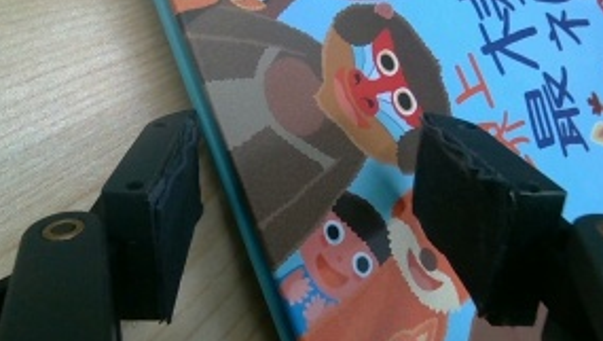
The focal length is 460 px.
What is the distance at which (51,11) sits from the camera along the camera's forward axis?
0.321 feet

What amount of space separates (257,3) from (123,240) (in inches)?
2.32

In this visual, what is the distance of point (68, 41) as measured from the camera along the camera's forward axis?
0.10 metres

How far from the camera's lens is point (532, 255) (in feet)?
0.24

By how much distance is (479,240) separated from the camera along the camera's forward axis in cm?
7.9

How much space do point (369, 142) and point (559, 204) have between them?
0.04 m

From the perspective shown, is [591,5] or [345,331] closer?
[345,331]

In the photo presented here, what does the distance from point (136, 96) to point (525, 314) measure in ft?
0.29

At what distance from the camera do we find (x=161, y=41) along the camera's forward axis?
0.11 meters

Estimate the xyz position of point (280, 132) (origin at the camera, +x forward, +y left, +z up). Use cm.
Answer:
(9.5, 0.5, 0.8)

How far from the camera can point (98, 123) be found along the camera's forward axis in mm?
99

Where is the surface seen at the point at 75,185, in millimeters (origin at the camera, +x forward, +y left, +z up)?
(94, 48, -3)

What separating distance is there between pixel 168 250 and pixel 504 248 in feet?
0.17

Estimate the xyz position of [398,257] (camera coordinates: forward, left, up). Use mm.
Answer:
(103, -21, -19)

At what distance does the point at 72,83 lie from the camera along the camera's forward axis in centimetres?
9.8

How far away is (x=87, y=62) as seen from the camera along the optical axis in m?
0.10

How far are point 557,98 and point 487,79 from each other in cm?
3.4

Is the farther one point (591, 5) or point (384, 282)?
point (591, 5)

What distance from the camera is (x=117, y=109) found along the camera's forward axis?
0.10 metres

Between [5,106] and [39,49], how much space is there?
0.59 inches

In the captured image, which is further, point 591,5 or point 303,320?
point 591,5
